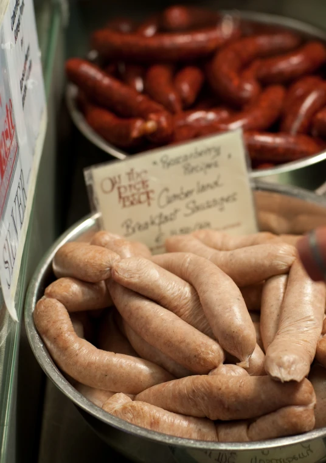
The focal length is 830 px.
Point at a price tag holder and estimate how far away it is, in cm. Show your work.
Position in the image: (176, 190)
Opposite edges: (90, 202), (249, 181)
Size in pixels = sqrt((249 - 90)^2 + (202 - 181)^2) = 160 px
Physical size ≈ 11.6 cm
Depth = focal length * physical size / size in pixels = 830 * 11.6 / 160 = 60.2 cm
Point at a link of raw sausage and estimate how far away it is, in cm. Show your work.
Position in the image: (228, 395)
Opposite edges: (135, 396), (314, 395)
Size in pixels = sqrt((314 - 135)^2 + (396 - 395)^2) = 179 px
Physical size ≈ 10.0 cm
Depth = focal length * physical size / size in pixels = 830 * 10.0 / 179 = 46.4 cm
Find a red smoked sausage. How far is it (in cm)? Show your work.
Position in the image: (162, 44)
Opposite edges: (93, 47), (238, 34)
Size in pixels = sqrt((238 - 93)^2 + (47 - 34)^2) = 146 px
Physical size ≈ 13.9 cm
Depth = focal length * physical size / size in pixels = 830 * 13.9 / 146 = 79.0 cm
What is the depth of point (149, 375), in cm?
50.4
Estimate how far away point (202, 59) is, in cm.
82.7
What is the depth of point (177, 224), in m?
0.61
